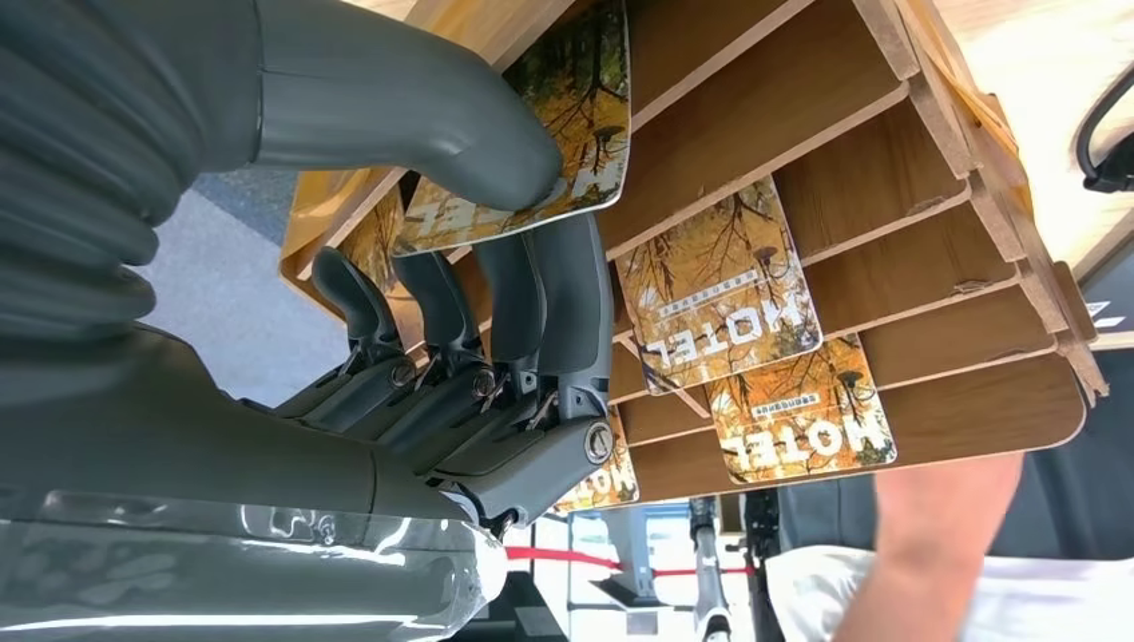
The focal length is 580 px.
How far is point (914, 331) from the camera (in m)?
0.17
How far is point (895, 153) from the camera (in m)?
0.13
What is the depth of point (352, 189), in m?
0.17
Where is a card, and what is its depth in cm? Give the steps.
Location: (714, 286)
Endpoints: (629, 312), (799, 261)
Apparent span = sqrt((799 - 629)**2 + (312 - 261)**2) = 177 px
True span ~ 5.0 cm
Distance = focal length * true span / apparent span = 580 * 5.0 / 177 = 16.4 cm
